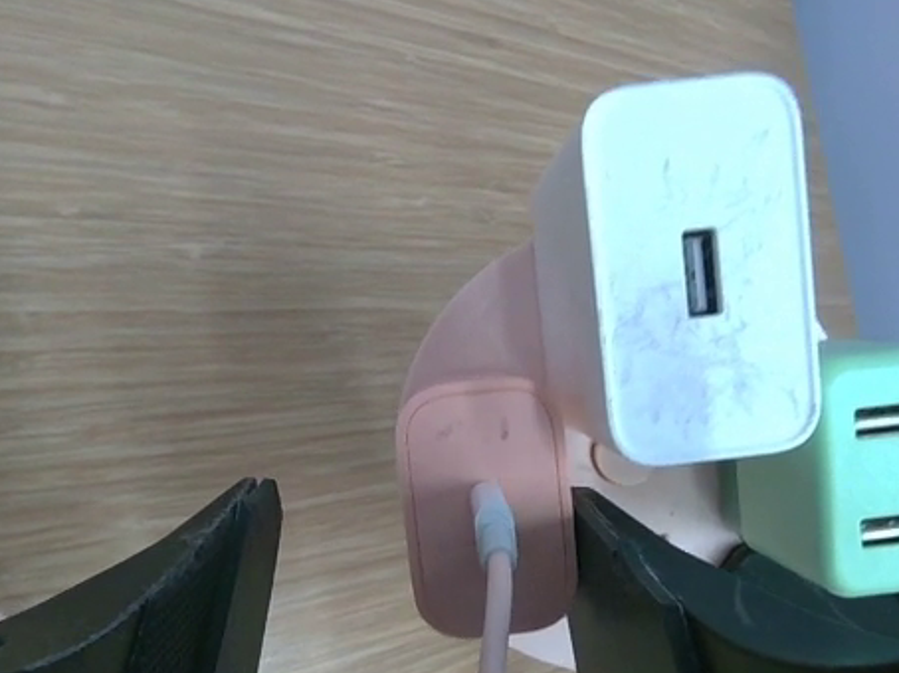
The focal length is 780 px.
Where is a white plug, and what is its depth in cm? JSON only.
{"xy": [672, 212], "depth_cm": 10.5}
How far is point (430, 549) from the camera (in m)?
0.13
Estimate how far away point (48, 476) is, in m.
0.22
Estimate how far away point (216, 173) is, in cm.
26.1
